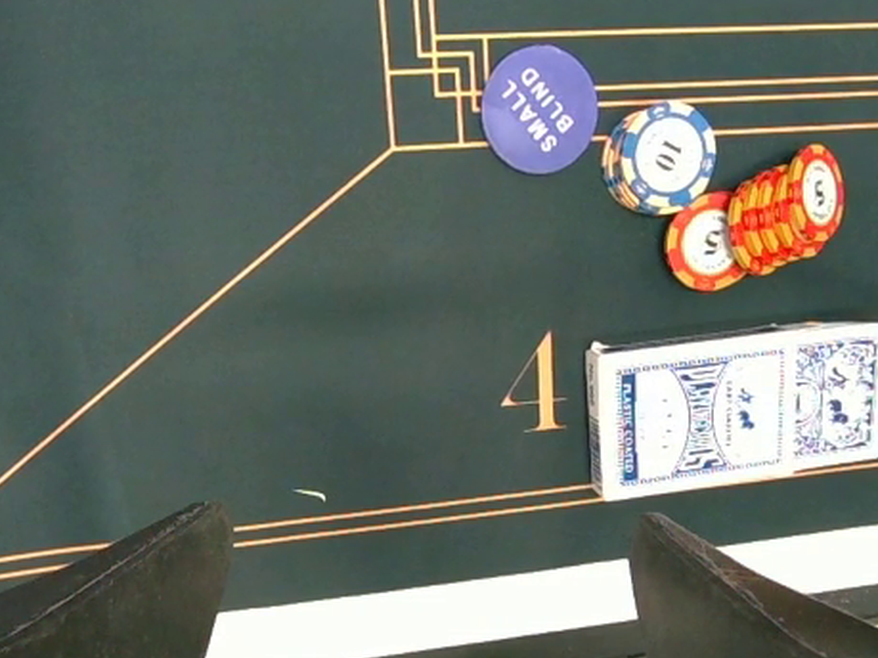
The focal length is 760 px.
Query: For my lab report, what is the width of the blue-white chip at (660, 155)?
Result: Looks like 4.1 cm.
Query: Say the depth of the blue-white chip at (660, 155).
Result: It's roughly 29.8 cm from the lens.
